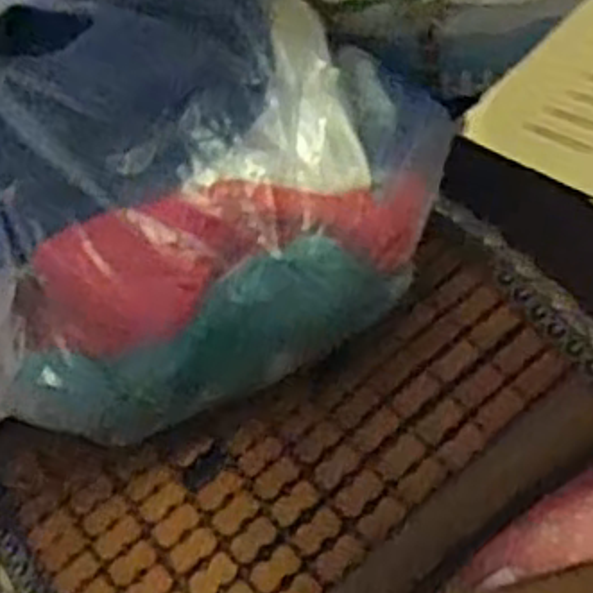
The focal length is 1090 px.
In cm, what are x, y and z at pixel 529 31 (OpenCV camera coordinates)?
(15.9, -18.1, 73.2)

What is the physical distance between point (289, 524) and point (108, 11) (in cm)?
30.7

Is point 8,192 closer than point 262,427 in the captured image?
Yes

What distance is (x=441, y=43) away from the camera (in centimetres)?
75.1

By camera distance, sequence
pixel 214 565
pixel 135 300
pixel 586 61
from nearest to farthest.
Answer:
pixel 586 61, pixel 135 300, pixel 214 565

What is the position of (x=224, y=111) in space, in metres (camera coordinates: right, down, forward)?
(-0.039, -0.099, 0.582)

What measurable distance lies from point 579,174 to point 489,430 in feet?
0.708

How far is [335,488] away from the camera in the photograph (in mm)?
646

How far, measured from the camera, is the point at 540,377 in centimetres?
65.0

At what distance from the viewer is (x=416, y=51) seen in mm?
760

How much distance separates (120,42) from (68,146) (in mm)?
63

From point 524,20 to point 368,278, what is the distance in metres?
0.228

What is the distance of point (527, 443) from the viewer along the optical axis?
0.646m

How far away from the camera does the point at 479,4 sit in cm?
70.1

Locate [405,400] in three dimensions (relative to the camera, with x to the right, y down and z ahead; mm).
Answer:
(66, 62, 658)

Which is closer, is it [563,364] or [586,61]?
[586,61]

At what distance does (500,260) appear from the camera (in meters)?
0.682

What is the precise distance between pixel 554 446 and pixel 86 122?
0.327 meters

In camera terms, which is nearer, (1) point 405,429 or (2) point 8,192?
(2) point 8,192

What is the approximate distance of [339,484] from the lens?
646mm

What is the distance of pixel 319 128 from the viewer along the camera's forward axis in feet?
2.004

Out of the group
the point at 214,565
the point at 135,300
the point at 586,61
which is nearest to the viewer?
the point at 586,61

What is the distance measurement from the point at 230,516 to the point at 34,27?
29.9 centimetres
